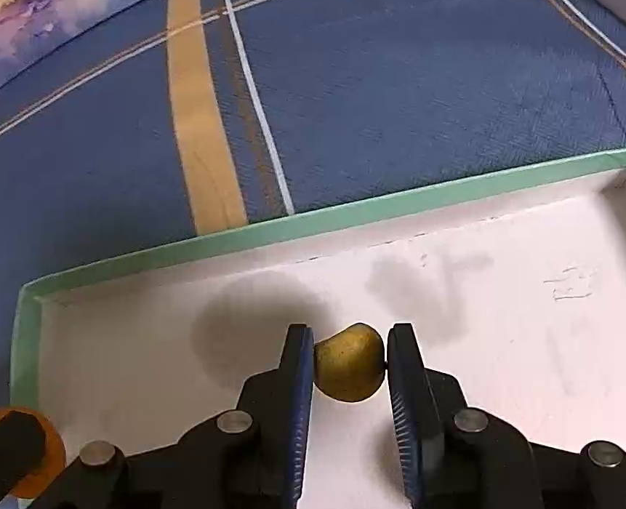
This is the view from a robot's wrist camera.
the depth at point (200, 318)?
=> ~0.186 meters
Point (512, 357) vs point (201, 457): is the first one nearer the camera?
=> No
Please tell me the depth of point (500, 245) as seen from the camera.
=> ~0.169 meters
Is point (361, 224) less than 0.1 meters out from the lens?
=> No
